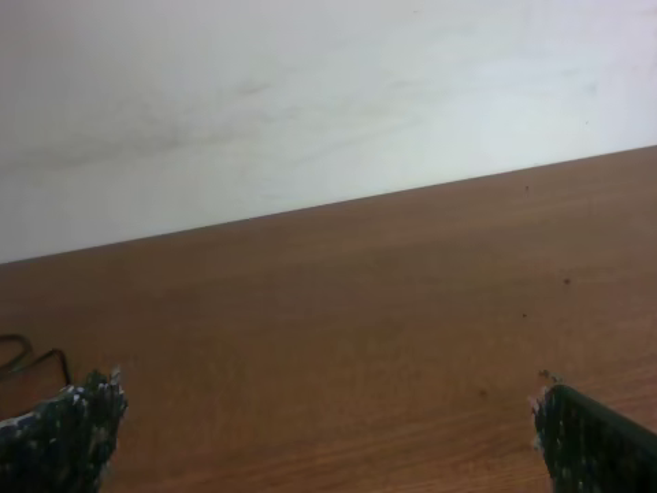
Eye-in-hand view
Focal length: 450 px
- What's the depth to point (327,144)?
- 601 millimetres
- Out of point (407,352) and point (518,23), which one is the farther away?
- Point (518,23)
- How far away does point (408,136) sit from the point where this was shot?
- 605 millimetres
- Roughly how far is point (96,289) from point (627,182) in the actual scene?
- 665 millimetres
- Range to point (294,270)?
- 493 millimetres
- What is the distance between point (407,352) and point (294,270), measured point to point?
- 181 millimetres
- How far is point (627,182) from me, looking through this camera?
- 549 millimetres
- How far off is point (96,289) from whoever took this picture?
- 527 millimetres
